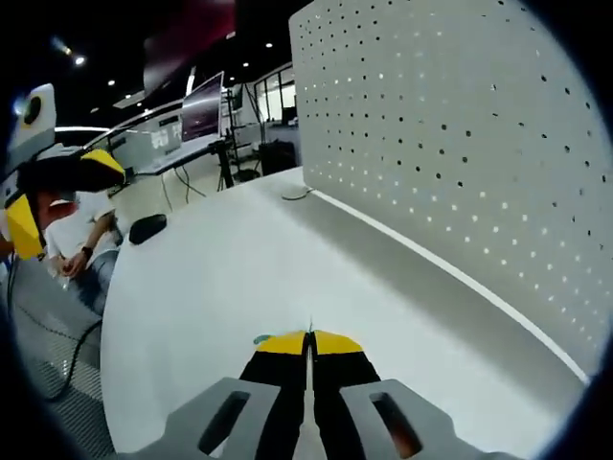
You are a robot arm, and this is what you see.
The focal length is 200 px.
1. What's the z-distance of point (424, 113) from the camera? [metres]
The depth is 0.150 m.
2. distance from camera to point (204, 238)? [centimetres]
That's 29.7 cm.
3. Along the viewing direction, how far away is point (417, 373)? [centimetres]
Estimated at 11.6 cm.
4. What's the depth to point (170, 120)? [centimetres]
Roughly 447.3 cm from the viewpoint.
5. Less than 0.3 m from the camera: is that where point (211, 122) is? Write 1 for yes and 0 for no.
0
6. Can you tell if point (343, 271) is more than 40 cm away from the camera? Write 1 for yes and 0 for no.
0
